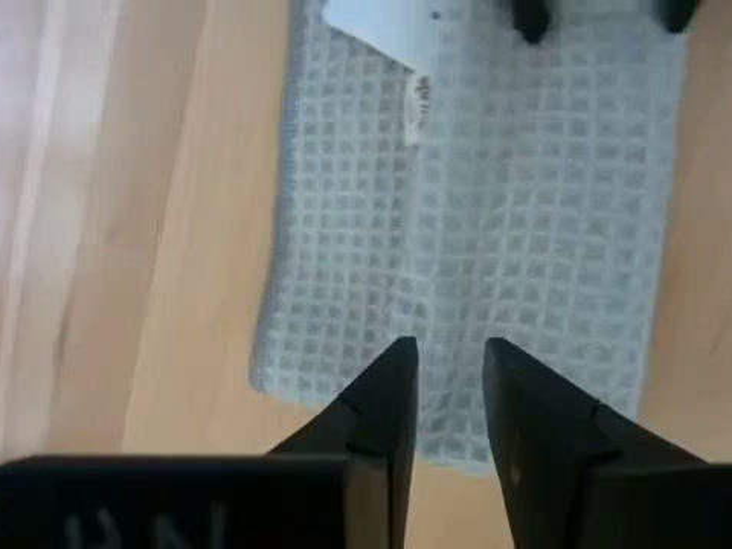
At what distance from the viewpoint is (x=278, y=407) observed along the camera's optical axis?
0.201 metres

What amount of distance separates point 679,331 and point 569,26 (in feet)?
0.325

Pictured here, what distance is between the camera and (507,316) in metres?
0.158

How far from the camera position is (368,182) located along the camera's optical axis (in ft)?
0.584

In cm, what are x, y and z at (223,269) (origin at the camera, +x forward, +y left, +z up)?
(20.9, 5.8, 0.2)

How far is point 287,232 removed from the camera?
0.194m

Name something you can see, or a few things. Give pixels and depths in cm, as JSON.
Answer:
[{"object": "light grey microfiber towel", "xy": [481, 229], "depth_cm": 16.1}]

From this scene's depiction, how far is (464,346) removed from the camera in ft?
0.533

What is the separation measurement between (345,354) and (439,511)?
66mm

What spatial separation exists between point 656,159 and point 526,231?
43 millimetres

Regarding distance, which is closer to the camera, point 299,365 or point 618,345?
point 618,345

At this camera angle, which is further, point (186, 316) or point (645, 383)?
point (186, 316)

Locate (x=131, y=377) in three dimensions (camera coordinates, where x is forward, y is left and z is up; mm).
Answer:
(235, 107, -47)

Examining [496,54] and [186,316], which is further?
[186,316]

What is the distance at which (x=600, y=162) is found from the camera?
14.6cm

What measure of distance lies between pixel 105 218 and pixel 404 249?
14.8cm

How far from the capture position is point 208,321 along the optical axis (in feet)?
0.701

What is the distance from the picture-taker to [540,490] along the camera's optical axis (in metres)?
0.068
